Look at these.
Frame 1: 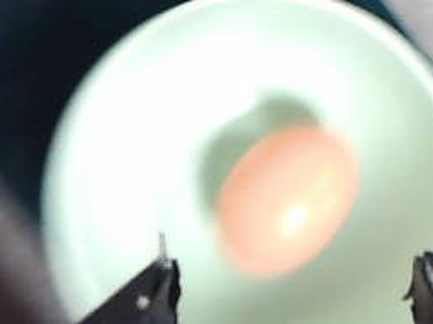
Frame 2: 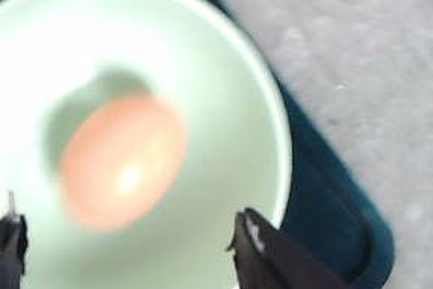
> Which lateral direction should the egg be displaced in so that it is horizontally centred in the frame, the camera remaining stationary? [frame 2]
right
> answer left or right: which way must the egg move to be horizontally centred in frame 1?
left
